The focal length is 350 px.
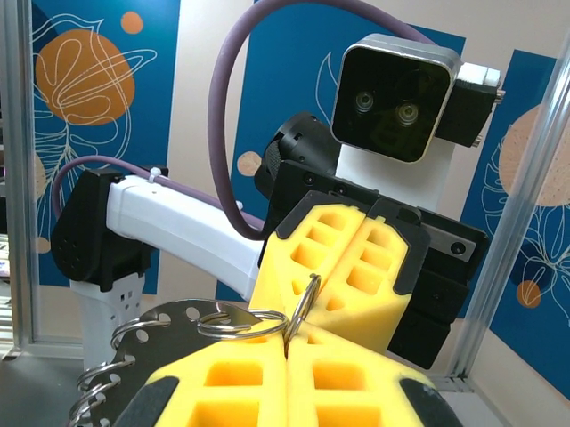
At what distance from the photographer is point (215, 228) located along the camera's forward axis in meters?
0.29

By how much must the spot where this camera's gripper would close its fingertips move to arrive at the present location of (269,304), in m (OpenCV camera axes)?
(-0.006, -0.006, 0.012)

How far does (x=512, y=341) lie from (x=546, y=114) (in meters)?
0.50

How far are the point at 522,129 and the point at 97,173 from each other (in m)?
0.82

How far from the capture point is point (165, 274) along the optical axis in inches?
28.80

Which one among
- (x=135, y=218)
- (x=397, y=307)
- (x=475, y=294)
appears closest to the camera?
(x=397, y=307)

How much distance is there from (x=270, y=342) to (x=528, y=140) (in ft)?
2.89

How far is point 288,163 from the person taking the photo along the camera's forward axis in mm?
168

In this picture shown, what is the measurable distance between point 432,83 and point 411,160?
3.1cm

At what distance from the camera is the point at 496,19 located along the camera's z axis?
0.67m

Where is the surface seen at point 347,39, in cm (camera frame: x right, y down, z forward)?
(12.0, -32.4, 64.7)

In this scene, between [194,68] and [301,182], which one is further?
[194,68]

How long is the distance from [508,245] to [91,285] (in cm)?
84.3

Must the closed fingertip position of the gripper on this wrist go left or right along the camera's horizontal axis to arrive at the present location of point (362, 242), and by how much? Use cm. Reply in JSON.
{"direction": "right", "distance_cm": 2.7}

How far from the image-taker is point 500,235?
80.4 cm

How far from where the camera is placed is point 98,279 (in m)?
0.35

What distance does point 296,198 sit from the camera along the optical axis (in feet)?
0.55

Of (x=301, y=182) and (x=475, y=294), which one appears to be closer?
(x=301, y=182)

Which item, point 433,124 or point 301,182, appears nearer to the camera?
point 433,124

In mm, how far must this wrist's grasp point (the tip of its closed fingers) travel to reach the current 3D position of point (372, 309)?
27

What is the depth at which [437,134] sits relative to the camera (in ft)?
0.47

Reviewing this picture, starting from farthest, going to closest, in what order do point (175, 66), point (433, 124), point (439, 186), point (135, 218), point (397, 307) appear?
point (175, 66) → point (135, 218) → point (439, 186) → point (433, 124) → point (397, 307)

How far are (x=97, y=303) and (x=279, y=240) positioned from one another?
1.062ft

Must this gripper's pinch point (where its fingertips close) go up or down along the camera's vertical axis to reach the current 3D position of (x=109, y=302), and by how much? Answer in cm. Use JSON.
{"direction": "down", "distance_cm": 6.0}

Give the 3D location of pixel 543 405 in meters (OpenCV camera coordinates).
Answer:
(0.522, 0.384, 0.696)

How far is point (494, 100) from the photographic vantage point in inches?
5.07

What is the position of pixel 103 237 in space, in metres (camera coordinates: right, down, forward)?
(-0.173, 0.023, 0.335)
